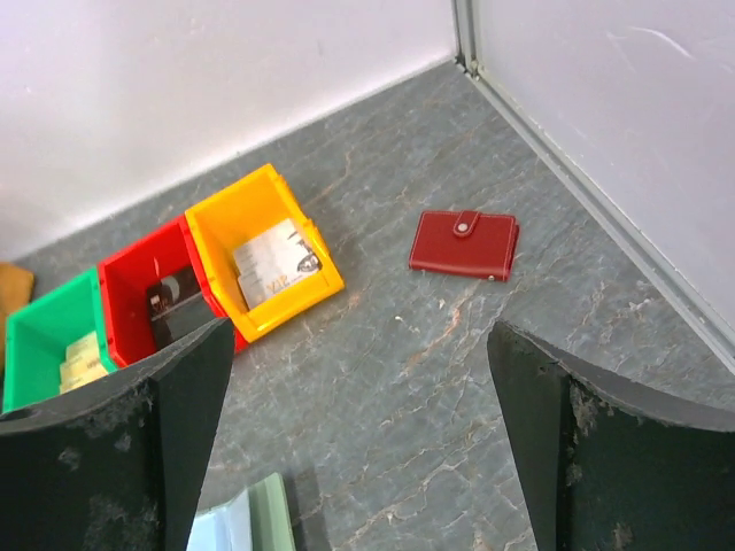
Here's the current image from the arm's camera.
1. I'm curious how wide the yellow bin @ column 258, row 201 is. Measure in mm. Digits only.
122
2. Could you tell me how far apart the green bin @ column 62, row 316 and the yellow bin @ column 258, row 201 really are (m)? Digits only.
0.275
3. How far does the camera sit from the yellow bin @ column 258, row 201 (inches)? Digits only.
21.7
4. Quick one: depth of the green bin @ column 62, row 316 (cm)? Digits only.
54.0
